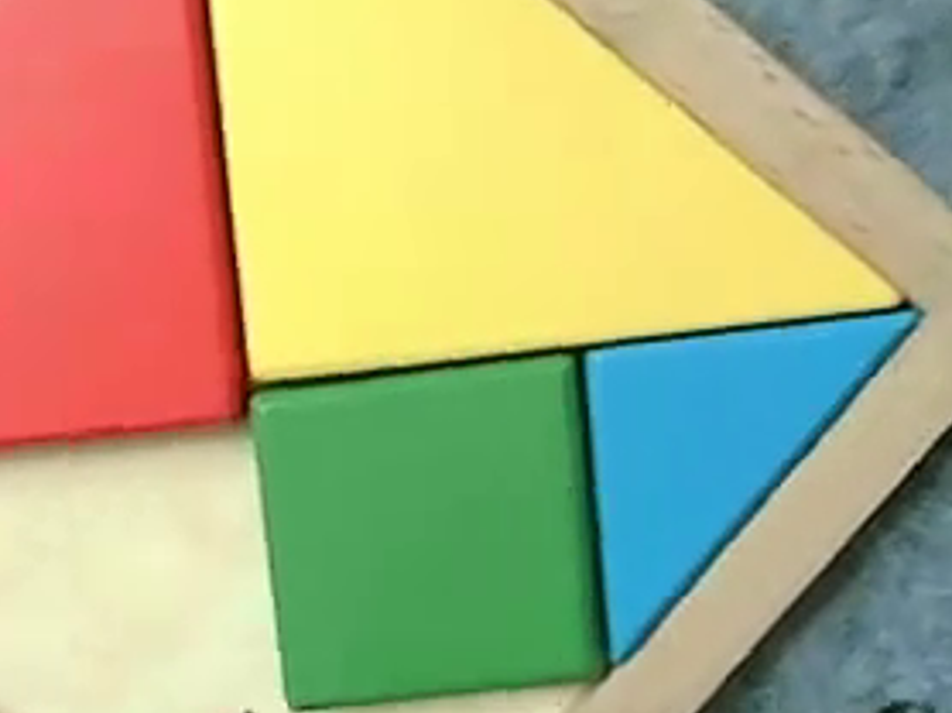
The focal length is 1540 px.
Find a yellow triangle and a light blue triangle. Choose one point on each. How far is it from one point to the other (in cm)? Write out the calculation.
Yellow triangle: pixel (446, 131), depth ≈ 16.0 cm
Light blue triangle: pixel (703, 454), depth ≈ 16.4 cm
Gap in the image plane ≈ 4.3 cm
Depth gap = 16.4 − 16.0 = 0.4 cm
Total distance = √(gap in the image plane² + depth gap²) = √(4.3² + 0.4²) = 4.3 cm
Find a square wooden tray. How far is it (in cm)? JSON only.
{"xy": [789, 533], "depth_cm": 16.5}
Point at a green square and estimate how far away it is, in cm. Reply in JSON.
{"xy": [429, 533], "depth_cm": 16.8}
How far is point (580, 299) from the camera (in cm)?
16.1
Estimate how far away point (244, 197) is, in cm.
16.3
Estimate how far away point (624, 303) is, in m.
0.161
